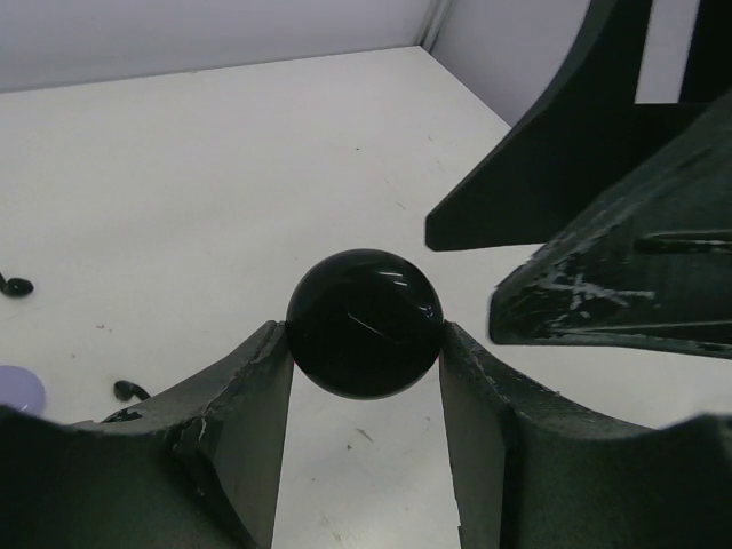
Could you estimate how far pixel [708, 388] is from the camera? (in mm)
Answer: 483
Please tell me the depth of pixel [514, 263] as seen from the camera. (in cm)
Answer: 50.8
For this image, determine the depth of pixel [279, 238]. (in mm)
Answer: 432
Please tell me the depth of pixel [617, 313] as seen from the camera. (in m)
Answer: 0.097
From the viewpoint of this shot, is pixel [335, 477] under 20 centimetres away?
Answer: No.
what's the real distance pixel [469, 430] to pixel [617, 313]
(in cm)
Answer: 4.2
